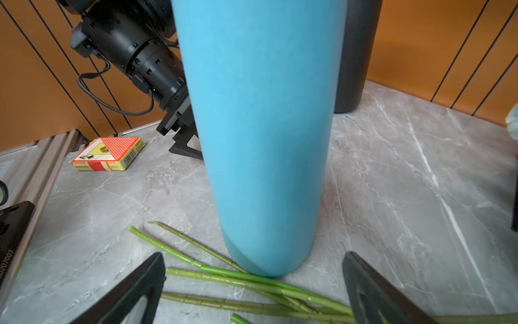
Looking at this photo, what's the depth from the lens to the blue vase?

87mm

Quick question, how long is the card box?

102mm

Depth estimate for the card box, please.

316mm

